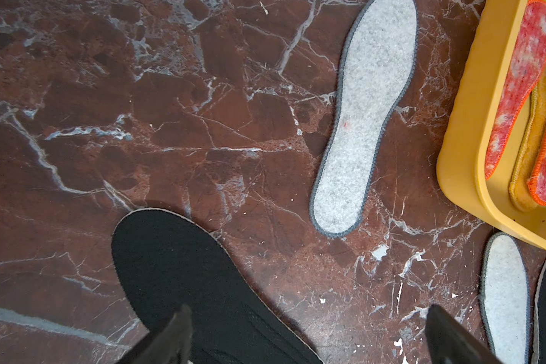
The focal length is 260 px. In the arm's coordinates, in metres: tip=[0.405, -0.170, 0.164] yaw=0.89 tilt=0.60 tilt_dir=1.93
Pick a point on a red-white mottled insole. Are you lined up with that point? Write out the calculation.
Red-white mottled insole: at (533, 45)
Where the gripper would land if it went straight down: (256, 240)
Offset right in the picture ≈ 0.333 m
Offset up in the picture ≈ 0.210 m
Picture right, in the arm's axes = (cos(yaw), sin(yaw)) = (cos(0.89), sin(0.89)) = (0.629, 0.777)
Picture up, in the arm's axes = (-sin(yaw), cos(yaw)) = (-0.777, 0.629)
Move = offset right * picture right + offset up * picture up = 0.333 * (0.629, 0.777) + 0.210 * (-0.777, 0.629) = (0.046, 0.391) m
Target = tip + move = (0.405, -0.170) + (0.046, 0.391) = (0.451, 0.221) m
Distance to move = sqrt(0.046^2 + 0.391^2) = 0.394 m
Lined up (within 0.02 m)? 0.394 >= 0.02, so no
